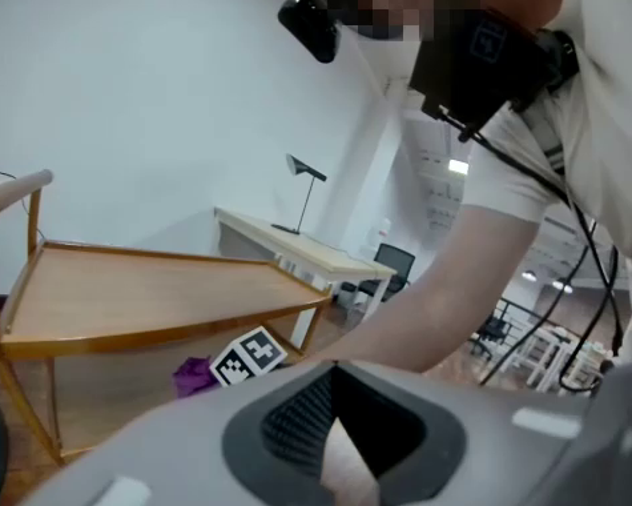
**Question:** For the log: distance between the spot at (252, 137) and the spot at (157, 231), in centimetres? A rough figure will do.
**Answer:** About 82 centimetres.

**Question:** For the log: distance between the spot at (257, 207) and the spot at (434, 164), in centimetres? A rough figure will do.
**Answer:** About 360 centimetres.

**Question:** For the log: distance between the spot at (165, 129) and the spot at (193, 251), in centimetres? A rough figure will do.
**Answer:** About 72 centimetres.

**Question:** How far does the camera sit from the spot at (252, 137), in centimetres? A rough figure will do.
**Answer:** About 120 centimetres.

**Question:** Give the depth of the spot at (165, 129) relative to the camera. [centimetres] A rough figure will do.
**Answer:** About 82 centimetres.

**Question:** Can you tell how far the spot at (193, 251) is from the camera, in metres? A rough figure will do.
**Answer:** About 1.17 metres.

